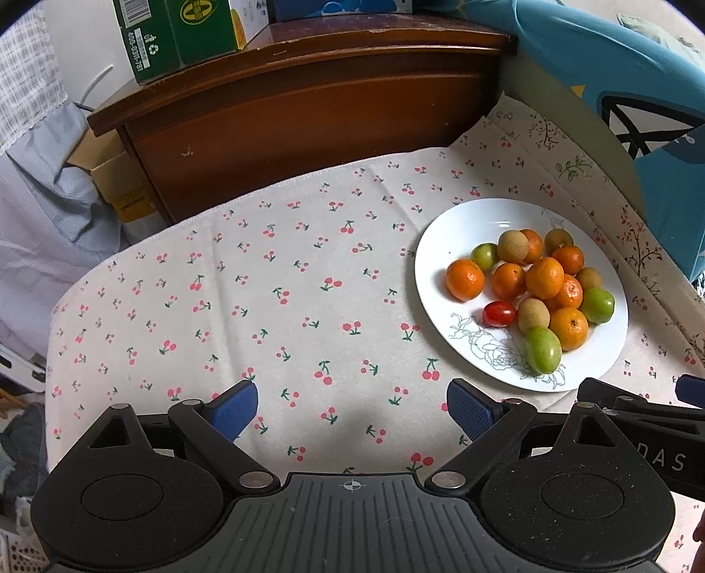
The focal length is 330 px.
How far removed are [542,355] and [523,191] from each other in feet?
0.70

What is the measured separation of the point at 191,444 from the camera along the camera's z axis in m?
0.07

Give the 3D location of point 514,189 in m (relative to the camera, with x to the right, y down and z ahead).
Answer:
(0.183, -0.129, 0.325)

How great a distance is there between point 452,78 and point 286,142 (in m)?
0.21

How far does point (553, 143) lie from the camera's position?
0.895ft

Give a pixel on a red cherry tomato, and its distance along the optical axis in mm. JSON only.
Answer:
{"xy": [499, 314], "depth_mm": 226}

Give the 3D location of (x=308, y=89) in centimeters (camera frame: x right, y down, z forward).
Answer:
(-4.7, -22.6, 29.1)

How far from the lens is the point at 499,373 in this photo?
0.20 meters

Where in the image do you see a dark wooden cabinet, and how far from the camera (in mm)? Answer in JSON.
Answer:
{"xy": [307, 110], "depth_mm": 313}

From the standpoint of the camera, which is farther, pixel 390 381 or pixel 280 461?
pixel 390 381

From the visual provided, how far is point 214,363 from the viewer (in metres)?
0.24

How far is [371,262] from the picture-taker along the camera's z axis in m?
0.28

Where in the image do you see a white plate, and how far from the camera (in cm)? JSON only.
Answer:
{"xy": [462, 229], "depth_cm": 28.8}

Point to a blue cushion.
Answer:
[639, 88]

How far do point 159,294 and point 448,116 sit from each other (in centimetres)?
38.7

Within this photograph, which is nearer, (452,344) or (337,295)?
(452,344)

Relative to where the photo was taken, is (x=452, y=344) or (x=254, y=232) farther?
(x=254, y=232)

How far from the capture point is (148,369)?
237mm

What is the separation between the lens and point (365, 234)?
0.30 metres

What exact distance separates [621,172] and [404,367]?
10.31 inches

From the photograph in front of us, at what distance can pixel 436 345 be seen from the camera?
237mm
